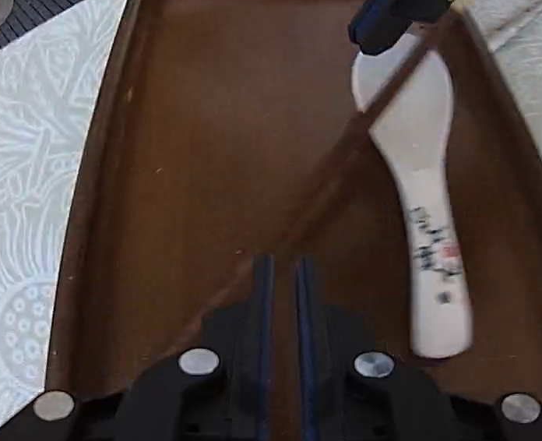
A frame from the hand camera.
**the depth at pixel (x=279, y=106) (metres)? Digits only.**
0.209

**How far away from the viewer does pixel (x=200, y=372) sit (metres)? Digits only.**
0.079

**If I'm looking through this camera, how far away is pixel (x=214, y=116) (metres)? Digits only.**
0.206

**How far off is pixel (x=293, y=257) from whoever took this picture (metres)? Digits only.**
0.172

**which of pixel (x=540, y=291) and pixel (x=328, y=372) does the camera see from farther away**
pixel (x=540, y=291)

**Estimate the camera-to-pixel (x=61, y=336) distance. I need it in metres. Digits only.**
0.138

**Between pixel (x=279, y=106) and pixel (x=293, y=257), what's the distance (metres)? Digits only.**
0.074

